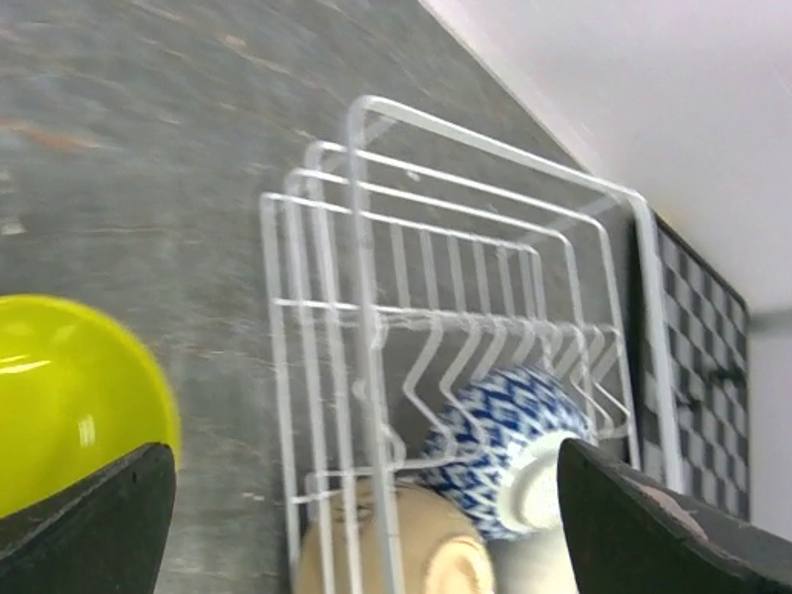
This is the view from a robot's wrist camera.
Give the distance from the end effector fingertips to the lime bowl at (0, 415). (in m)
~0.202 m

